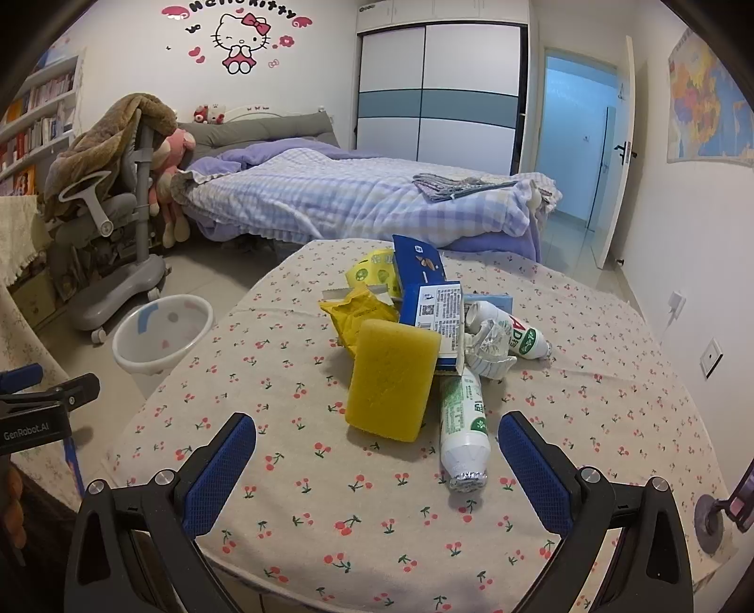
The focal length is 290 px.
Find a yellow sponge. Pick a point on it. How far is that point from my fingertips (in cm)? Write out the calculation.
Where the fingertips would meet: at (381, 412), depth ~ 12.9 cm
Yellow sponge: at (396, 356), depth ~ 21.2 cm
Ahead = object depth - fingertip depth = 21.2 - 12.9 = 8.3 cm
Right of the fingertips ~ 1.1 cm
Down from the fingertips ~ -1.9 cm
Distance = sqrt(ahead**2 + right**2 + down**2) = sqrt(8.3**2 + 1.1**2 + (-1.9)**2) = 8.6 cm
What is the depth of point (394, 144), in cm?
237.6
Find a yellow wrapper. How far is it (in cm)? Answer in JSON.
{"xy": [359, 307], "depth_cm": 28.7}
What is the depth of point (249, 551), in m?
0.14
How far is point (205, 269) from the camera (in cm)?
120.4
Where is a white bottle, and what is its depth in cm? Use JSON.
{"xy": [464, 443], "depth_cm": 18.9}
